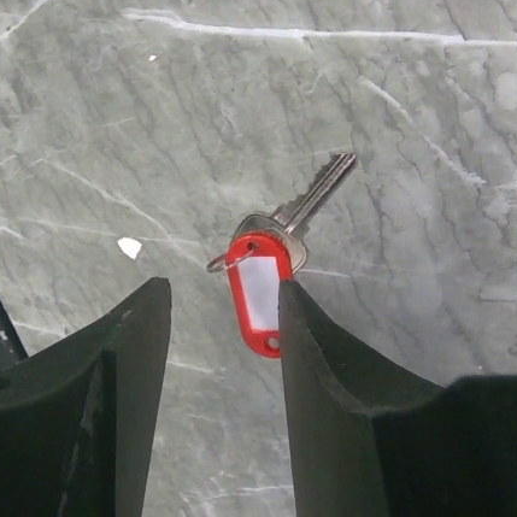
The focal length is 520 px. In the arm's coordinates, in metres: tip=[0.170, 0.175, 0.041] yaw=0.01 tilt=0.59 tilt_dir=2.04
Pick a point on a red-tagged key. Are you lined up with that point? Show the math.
Red-tagged key: at (259, 288)
Where the gripper would land: (250, 251)
Gap right in the image ≈ 0.002 m
Gap up in the image ≈ -0.015 m
Image right, in the arm's axes = (cos(yaw), sin(yaw)) = (cos(0.01), sin(0.01)) = (1.000, 0.010)
Image up, in the arm's axes = (-sin(yaw), cos(yaw)) = (-0.010, 1.000)
Move = gap right * image right + gap up * image up = 0.002 * (1.000, 0.010) + (-0.015) * (-0.010, 1.000) = (0.002, -0.015) m
New position = tip + move = (0.170, 0.175) + (0.002, -0.015) = (0.172, 0.160) m
Distance to move = sqrt(0.002^2 + (-0.015)^2) = 0.015 m
Lined up (within 0.02 m)? 0.015 < 0.02, so yes
